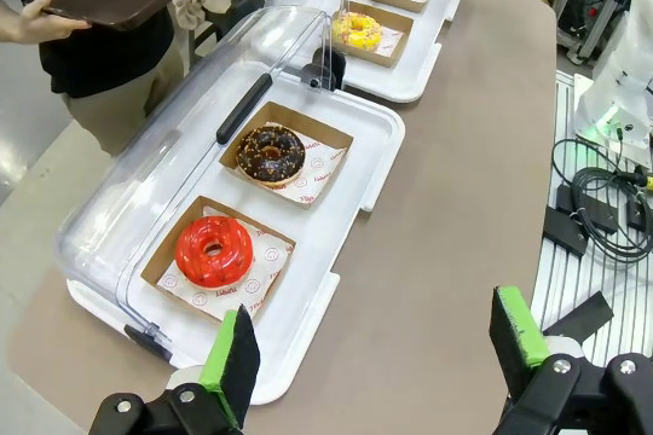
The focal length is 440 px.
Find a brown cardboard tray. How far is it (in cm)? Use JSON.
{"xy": [327, 135], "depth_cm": 62.7}
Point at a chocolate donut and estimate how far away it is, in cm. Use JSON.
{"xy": [270, 154], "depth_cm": 58.6}
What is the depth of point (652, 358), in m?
0.593
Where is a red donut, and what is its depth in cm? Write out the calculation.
Location: (214, 248)
Endpoints: (175, 252), (252, 252)
Apparent size = 252 - 175 = 77 px
Physical size ≈ 9.1 cm
Distance = focal length * physical size / apparent size = 440 * 9.1 / 77 = 52.0 cm
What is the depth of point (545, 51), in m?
0.840
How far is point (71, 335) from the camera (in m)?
0.444
